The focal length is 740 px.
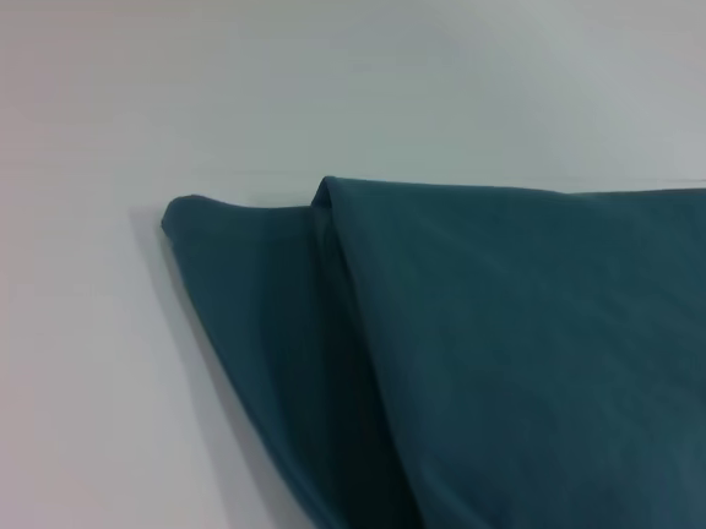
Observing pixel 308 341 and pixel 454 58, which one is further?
pixel 454 58

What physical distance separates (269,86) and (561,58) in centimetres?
25.7

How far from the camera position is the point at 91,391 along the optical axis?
0.776 ft

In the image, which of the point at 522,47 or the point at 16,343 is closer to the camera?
the point at 16,343

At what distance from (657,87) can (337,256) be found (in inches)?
15.42

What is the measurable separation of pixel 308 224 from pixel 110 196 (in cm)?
8.2

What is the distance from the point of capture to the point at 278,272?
0.925 ft

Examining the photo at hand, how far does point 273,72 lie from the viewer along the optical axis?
1.370 feet

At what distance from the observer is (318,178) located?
35.6cm

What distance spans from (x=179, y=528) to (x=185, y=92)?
23.3 cm

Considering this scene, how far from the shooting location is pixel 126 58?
0.385 m

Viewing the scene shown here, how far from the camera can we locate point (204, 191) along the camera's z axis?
1.064 ft

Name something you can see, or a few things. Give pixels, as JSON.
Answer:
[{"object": "blue shirt", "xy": [532, 376]}]

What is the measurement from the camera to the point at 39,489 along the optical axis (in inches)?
8.22

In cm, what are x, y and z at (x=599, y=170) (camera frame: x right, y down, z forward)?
(14.5, -5.5, 44.5)

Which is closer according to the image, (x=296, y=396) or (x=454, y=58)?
(x=296, y=396)

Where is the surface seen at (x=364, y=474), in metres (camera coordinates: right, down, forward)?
(0.004, 0.065, 0.230)

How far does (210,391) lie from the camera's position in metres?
0.250
